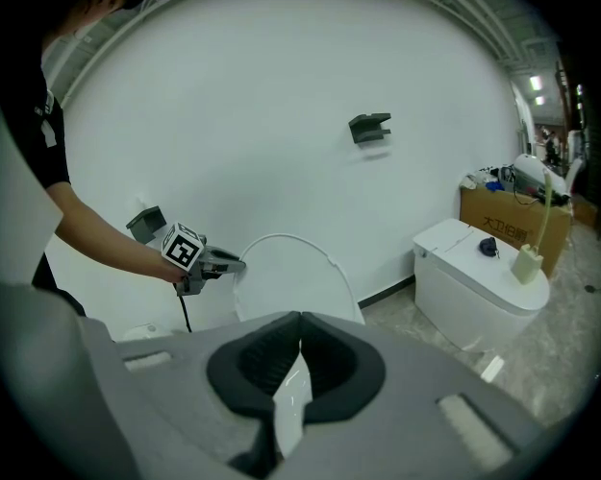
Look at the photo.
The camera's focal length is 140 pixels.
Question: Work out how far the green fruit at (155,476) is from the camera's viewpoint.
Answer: This photo doesn't show any green fruit.

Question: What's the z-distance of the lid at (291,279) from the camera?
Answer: The lid at (291,279) sits about 393 millimeters away.

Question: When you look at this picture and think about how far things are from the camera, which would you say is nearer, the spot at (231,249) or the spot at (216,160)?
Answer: The spot at (216,160) is nearer the lens.

